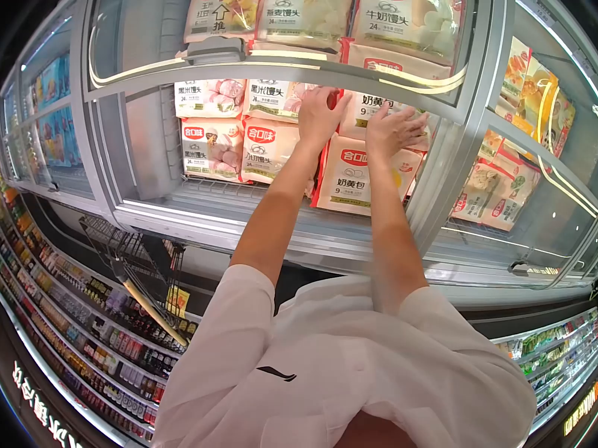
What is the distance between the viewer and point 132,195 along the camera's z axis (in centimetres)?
48.0

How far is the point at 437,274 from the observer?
1.422ft

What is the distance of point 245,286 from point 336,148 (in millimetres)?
358

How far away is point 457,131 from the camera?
0.832 ft

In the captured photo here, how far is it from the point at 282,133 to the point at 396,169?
0.956ft

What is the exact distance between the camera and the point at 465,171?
286mm

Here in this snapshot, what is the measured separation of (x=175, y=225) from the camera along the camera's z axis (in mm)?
446

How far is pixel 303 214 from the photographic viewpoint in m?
0.670

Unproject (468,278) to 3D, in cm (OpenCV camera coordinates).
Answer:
(41.3, 13.7, 43.8)

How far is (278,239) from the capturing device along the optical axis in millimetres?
318

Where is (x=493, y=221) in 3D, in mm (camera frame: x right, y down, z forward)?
(747, -7, 650)

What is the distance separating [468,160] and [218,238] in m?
0.484

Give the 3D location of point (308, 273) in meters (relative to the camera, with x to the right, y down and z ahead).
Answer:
(0.030, 0.157, 0.719)

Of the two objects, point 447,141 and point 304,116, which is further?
point 304,116

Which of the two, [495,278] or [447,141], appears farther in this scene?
[495,278]

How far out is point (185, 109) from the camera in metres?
0.535

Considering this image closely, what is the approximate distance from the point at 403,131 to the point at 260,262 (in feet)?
1.139

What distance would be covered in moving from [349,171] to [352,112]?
141 mm

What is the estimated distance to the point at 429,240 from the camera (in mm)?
376

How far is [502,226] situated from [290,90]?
917 mm
